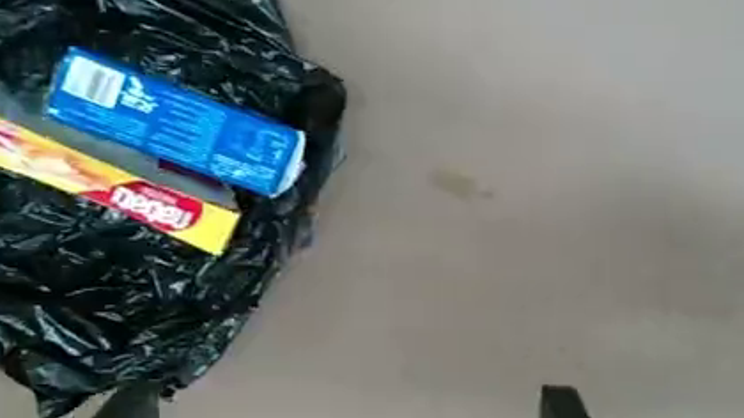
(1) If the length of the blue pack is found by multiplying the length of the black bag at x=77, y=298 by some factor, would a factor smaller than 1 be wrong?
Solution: No.
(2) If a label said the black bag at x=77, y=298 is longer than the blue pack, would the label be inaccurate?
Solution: No.
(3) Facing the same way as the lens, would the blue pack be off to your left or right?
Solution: Left.
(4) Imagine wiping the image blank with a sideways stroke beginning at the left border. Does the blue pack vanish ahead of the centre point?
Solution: Yes.
